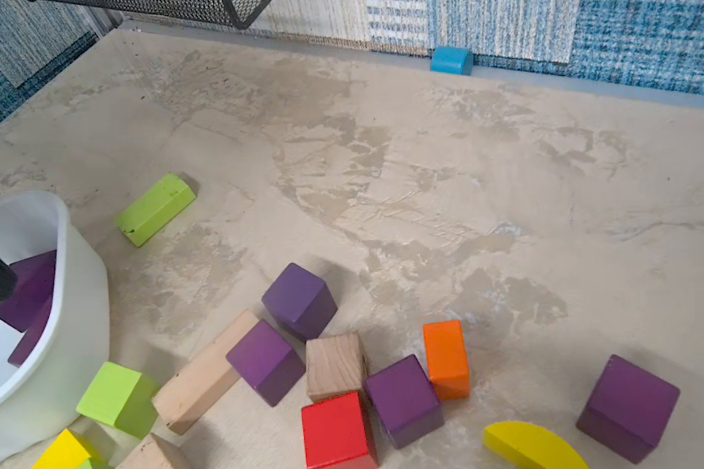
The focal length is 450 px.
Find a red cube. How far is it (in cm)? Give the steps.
Pixel: (338, 443)
Edge pixels: (305, 447), (371, 429)
Span in pixels = sqrt((371 - 305)**2 + (447 - 429)**2) = 68 px
Physical span ~ 3.3 cm
Depth = focal length * physical span / span in pixels = 450 * 3.3 / 68 = 21.8 cm
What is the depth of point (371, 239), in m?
0.32
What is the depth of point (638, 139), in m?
0.32
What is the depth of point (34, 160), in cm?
47.2
